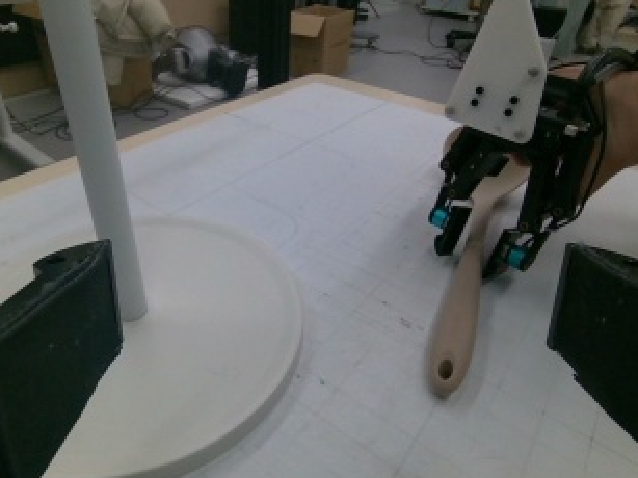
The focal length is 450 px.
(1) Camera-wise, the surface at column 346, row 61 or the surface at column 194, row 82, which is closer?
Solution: surface at column 194, row 82
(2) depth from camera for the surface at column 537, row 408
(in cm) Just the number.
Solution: 25.5
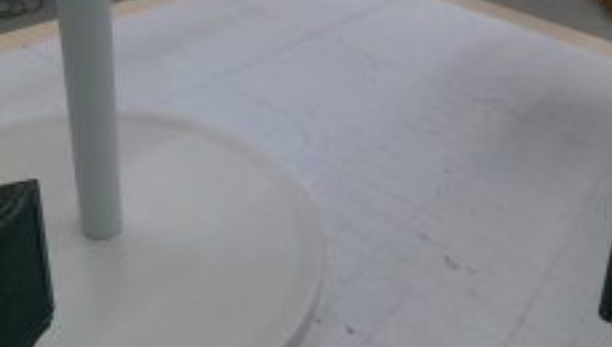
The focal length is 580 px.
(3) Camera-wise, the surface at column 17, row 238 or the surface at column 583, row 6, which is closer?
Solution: surface at column 17, row 238
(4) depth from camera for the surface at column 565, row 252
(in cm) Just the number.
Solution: 32.1
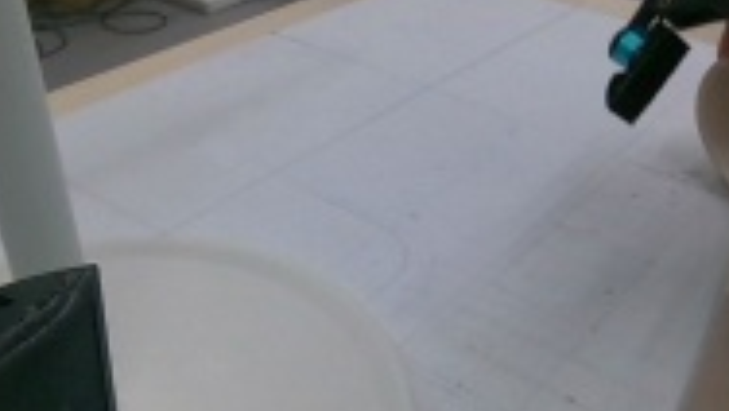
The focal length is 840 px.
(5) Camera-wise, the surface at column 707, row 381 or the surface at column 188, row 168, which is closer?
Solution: surface at column 707, row 381
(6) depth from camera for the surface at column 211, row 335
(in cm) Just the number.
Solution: 31.2
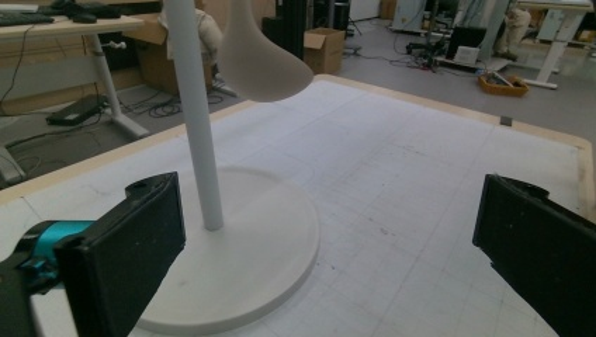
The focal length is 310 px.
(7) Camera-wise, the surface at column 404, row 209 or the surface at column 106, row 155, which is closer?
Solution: surface at column 404, row 209
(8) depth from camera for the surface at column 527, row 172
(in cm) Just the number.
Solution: 42.3
